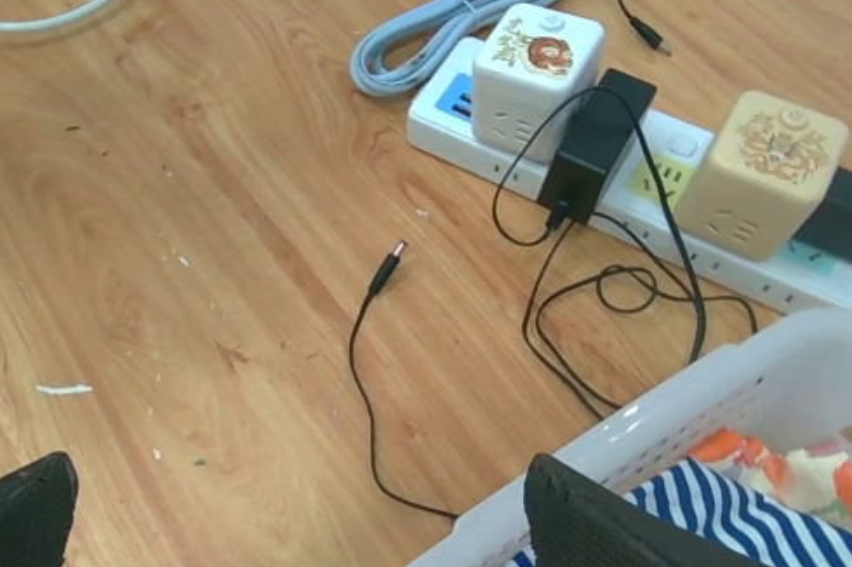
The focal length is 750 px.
For it to be horizontally centred in the picture, the white basket at [828, 378] would have to travel to the left.
The way the white plug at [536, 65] must go, vertically in the frame, to land at the white basket at [828, 378] is down.
The white basket at [828, 378], as compared with the white plug, is found further to the right in the image.
